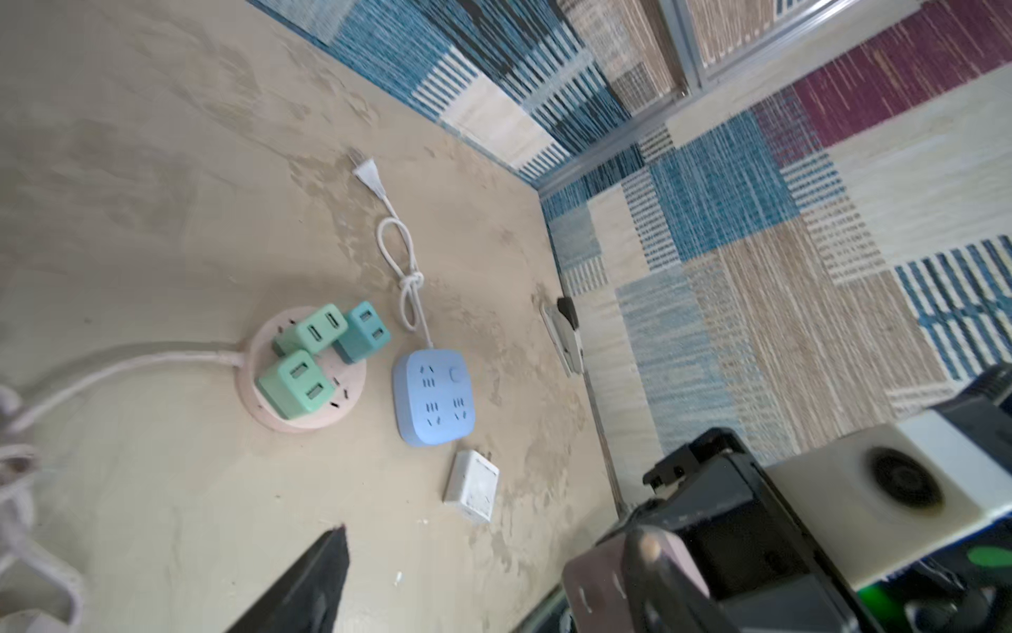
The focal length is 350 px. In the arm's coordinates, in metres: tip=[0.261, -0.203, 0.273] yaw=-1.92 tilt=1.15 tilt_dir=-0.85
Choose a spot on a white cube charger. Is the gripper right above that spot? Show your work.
White cube charger: pixel (472, 484)
Spot straight below the gripper: (208, 504)
Error right in the picture: about 0.239 m
Error up in the picture: about 0.015 m
Picture right, in the arm's axes = (cos(yaw), sin(yaw)) = (cos(-1.92), sin(-1.92)) = (-0.342, -0.940)
Picture up, in the arm's axes = (-sin(yaw), cos(yaw)) = (0.940, -0.342)
Move = error right * picture right + error up * picture up = 0.239 * (-0.342, -0.940) + 0.015 * (0.940, -0.342) = (-0.068, -0.230) m
Goal = tip + move = (0.261, -0.203) + (-0.068, -0.230) = (0.193, -0.433) m
Length of the move = sqrt((-0.068)^2 + (-0.230)^2) = 0.240 m
Lined up (within 0.02 m)? 0.240 >= 0.02, so no
